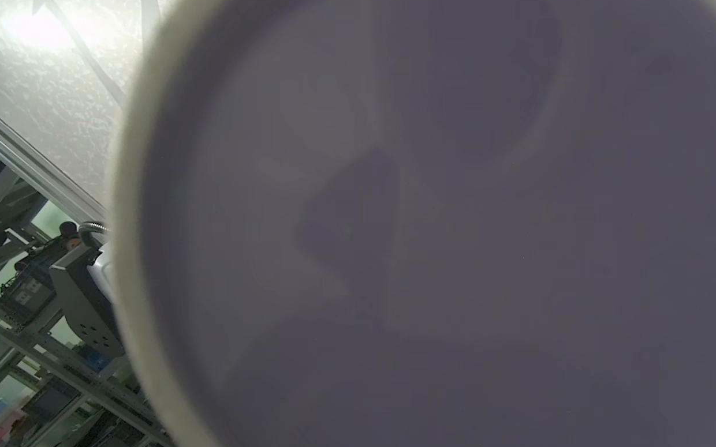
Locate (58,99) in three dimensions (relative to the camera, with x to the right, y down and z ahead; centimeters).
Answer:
(-48.6, -19.7, 71.7)

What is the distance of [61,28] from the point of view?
0.669 meters

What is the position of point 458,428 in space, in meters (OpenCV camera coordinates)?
(0.013, 0.024, 0.050)

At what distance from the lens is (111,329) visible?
0.390m

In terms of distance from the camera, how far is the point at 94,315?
0.382m

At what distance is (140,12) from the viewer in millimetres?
644

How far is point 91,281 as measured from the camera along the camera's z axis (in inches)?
14.45

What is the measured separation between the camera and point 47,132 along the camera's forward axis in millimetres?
744

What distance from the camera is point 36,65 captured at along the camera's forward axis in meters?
0.698

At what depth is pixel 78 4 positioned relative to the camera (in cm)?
65.1

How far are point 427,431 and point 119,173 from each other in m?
0.052

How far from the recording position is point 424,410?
0.051 meters

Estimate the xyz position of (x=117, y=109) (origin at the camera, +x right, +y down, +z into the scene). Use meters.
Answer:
(-0.394, -0.183, 0.711)
